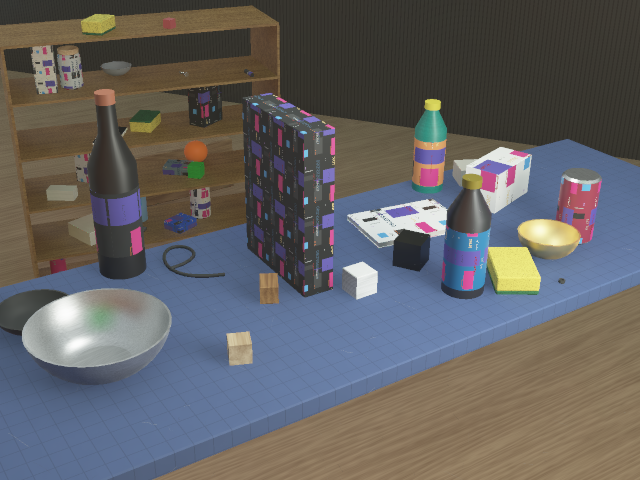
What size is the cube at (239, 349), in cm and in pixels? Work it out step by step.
Physical size ~ 4.4 cm
Edges: (238, 332), (240, 364)
Apparent size = sqrt((240 - 238)**2 + (364 - 332)**2) = 32 px
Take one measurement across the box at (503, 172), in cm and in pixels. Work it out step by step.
Physical size ~ 10.1 cm
Edges: (491, 152), (519, 196)
Apparent size = sqrt((519 - 491)**2 + (196 - 152)**2) = 52 px
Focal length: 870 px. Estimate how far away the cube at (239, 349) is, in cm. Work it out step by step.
Depth = focal length * physical size / apparent size = 870 * 4.4 / 32 = 119.6 cm
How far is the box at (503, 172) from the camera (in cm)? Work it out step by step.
Depth = focal length * physical size / apparent size = 870 * 10.1 / 52 = 169.0 cm
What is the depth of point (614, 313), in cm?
280.5
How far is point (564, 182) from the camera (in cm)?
149.3
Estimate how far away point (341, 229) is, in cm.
157.5
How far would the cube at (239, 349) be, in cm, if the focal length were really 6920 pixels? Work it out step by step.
Depth = focal length * physical size / apparent size = 6920 * 4.4 / 32 = 951.5 cm
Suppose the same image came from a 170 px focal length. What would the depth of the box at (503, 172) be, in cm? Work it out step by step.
Depth = focal length * physical size / apparent size = 170 * 10.1 / 52 = 33.0 cm
